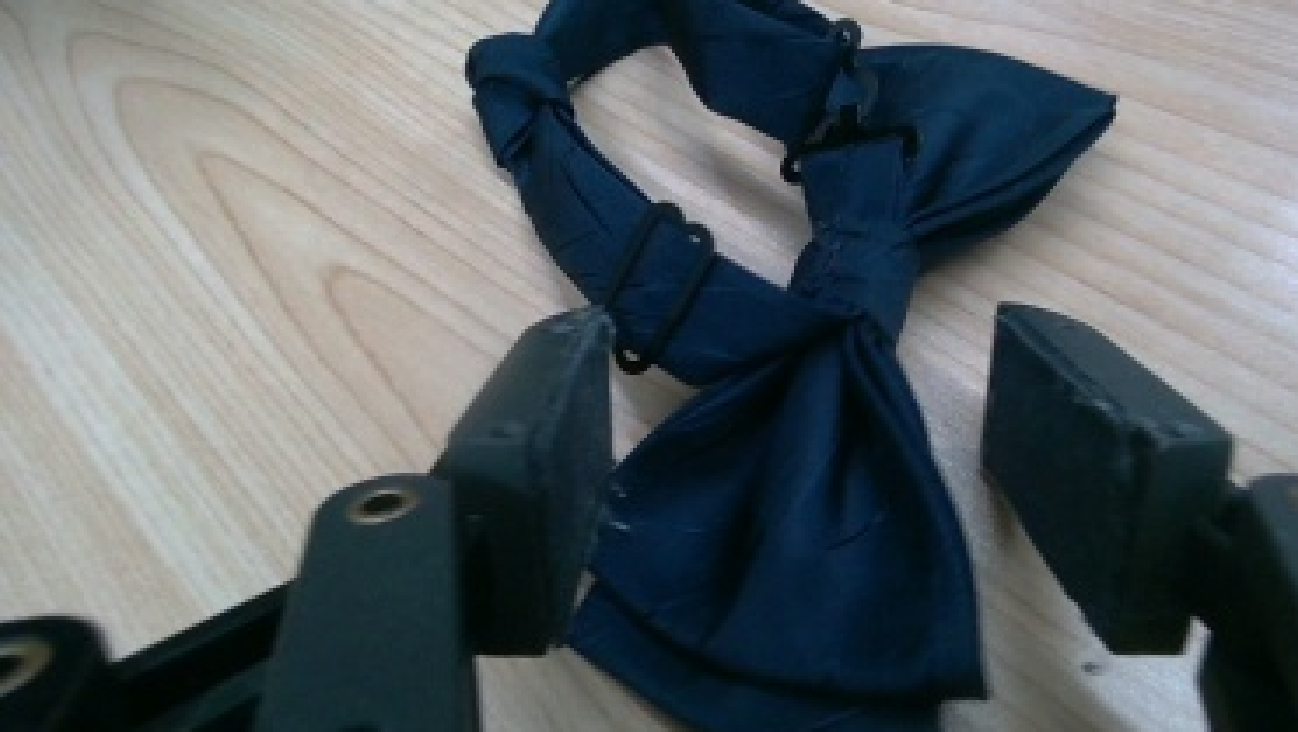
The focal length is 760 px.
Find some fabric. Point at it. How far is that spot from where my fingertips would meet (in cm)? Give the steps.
Where the fingertips would meet: at (800, 369), depth ≈ 11.2 cm
Fabric: at (781, 614), depth ≈ 7.6 cm
Forward = object depth - fingertip depth = 7.6 - 11.2 = -3.6 cm
Right of the fingertips ≈ -0.5 cm
Down from the fingertips ≈ 2.3 cm
Total distance = sqrt(forward^2 + right^2 + down^2) = sqrt((-3.6)^2 + (-0.5)^2 + 2.3^2) = 4.3 cm
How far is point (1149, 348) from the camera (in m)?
0.112
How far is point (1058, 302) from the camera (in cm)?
11.8
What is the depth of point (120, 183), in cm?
15.4
